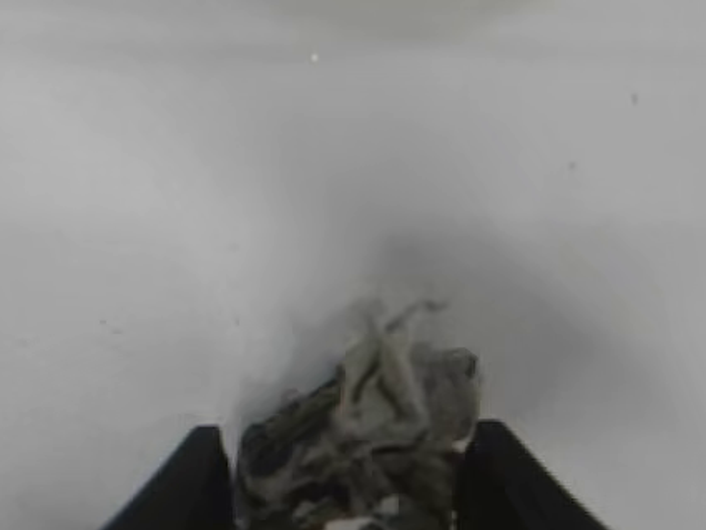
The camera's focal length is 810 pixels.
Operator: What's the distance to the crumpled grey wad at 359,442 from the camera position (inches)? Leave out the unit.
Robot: 4.5
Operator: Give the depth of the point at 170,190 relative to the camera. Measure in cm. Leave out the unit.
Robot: 12.8
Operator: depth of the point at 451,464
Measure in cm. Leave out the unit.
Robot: 11.6
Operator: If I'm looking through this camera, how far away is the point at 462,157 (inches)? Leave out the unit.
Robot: 5.0
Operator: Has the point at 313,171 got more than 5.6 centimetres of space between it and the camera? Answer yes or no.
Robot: yes
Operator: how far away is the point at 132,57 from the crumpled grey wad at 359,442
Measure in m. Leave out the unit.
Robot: 0.067
